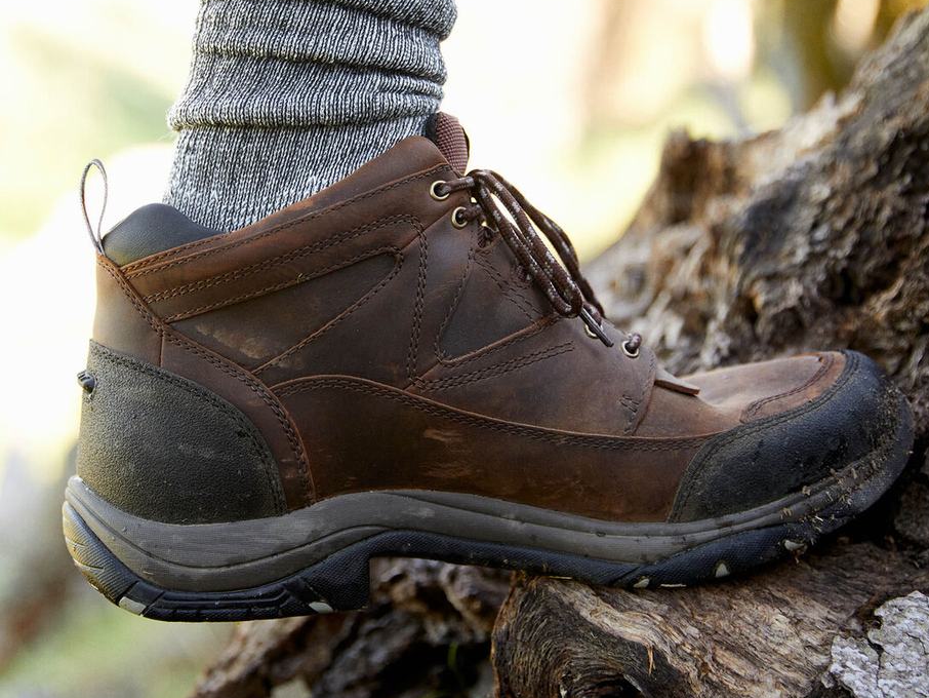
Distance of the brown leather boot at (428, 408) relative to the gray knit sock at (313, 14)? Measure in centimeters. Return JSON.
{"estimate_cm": 14.3}
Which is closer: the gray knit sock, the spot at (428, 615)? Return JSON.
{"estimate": "gray knit sock"}
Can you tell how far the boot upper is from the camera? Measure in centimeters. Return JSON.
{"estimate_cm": 53.0}
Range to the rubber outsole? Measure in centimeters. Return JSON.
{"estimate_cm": 52.9}
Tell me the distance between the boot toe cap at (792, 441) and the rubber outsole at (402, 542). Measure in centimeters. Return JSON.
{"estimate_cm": 14.9}
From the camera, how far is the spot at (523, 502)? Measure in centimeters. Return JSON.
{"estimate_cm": 53.6}
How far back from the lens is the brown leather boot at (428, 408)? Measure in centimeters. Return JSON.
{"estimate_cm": 52.6}
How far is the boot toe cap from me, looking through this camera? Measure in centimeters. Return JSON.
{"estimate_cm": 55.0}
